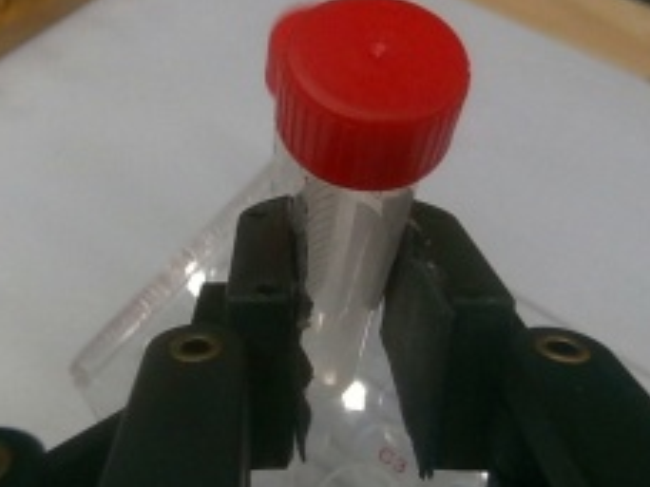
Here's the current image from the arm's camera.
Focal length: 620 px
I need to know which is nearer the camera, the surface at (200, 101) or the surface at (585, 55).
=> The surface at (200, 101)
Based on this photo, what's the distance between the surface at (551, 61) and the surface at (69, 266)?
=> Around 0.245 meters
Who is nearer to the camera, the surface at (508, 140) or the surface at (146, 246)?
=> The surface at (146, 246)
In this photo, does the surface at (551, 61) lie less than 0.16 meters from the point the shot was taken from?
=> No
